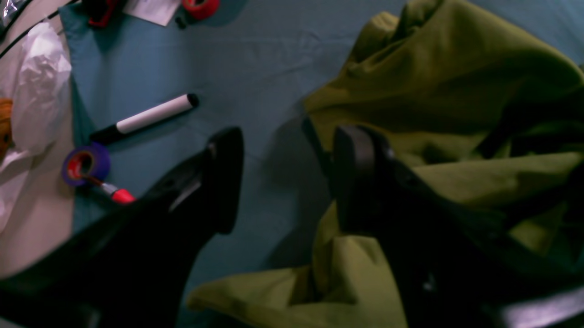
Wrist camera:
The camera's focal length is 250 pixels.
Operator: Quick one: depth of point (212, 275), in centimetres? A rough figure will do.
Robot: approx. 25 centimetres
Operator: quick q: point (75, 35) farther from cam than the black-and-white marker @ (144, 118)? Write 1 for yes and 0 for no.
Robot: 1
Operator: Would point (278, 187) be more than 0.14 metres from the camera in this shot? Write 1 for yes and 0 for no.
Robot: 1
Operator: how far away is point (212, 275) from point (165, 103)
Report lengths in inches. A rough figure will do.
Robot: approx. 8 inches
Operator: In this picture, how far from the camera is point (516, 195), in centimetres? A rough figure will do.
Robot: approx. 18 centimetres
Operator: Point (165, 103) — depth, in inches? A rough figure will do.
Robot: approx. 11 inches
